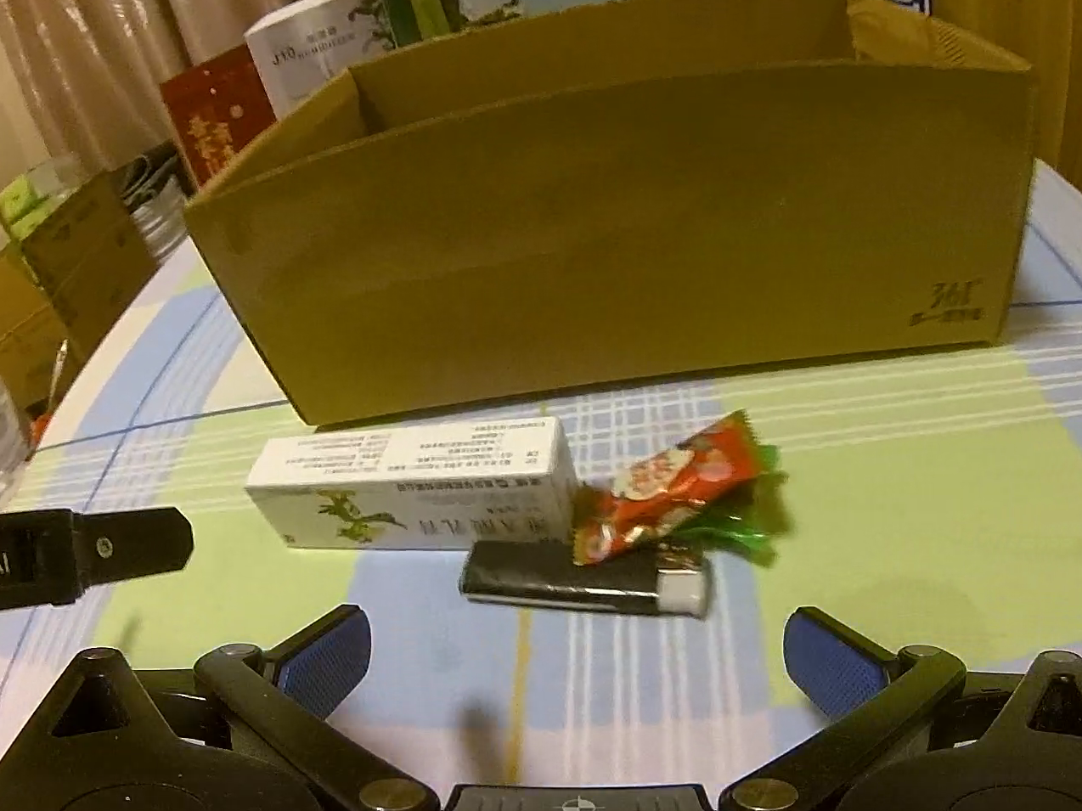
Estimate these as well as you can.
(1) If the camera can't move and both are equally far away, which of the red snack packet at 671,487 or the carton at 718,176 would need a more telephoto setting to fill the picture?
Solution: the red snack packet
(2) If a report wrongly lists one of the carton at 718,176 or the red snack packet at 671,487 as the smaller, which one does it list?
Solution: the carton
